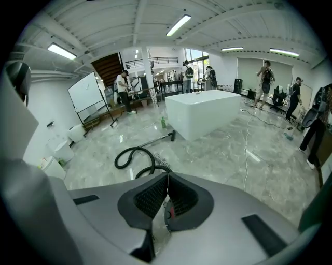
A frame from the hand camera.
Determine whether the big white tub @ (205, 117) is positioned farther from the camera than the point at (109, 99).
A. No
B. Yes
A. No
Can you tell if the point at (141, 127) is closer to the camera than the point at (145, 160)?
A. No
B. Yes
A. No
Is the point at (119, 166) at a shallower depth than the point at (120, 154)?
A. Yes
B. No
A. Yes
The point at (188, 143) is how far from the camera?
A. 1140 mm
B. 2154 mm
A. 1140 mm
